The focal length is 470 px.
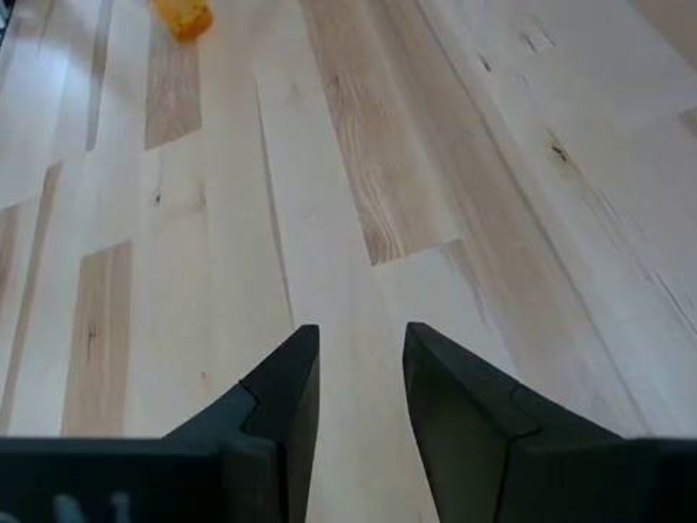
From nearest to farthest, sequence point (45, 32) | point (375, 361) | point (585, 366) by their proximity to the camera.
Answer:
point (585, 366)
point (375, 361)
point (45, 32)

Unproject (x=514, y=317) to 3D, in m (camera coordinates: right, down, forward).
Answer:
(0.068, 0.023, 0.201)

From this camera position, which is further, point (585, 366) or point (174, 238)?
point (174, 238)

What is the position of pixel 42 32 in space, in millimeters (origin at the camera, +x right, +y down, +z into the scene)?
(-321, -241, 475)

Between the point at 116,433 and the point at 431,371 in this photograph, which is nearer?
the point at 431,371

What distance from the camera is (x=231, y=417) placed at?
0.207ft

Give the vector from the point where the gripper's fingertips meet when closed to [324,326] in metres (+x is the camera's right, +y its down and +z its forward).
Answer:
(-0.014, 0.010, 0.113)

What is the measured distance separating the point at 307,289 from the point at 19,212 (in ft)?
0.810

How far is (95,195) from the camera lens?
31.6 centimetres

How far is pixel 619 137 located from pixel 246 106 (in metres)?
0.219

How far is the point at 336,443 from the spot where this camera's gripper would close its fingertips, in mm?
101

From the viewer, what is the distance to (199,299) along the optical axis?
248 millimetres

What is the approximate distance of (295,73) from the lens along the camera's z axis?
1.051 ft

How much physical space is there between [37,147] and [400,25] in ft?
0.979

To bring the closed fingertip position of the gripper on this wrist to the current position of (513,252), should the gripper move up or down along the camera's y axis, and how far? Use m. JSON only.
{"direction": "up", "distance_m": 0.024}

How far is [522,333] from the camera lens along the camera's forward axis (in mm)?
197

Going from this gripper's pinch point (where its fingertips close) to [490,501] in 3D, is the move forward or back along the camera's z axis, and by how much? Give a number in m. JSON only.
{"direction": "back", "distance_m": 0.043}

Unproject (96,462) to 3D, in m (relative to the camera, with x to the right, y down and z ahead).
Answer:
(-0.018, 0.015, 0.033)

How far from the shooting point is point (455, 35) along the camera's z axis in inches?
11.63

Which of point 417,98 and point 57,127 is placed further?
point 57,127

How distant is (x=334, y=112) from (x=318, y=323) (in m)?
0.138

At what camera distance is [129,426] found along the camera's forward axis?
0.729ft

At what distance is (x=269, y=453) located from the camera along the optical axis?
0.054 m

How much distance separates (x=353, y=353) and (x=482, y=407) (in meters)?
0.146

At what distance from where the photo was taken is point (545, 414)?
0.067 meters

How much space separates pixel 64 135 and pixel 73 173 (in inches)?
2.05

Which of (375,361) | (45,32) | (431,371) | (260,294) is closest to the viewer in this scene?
(431,371)
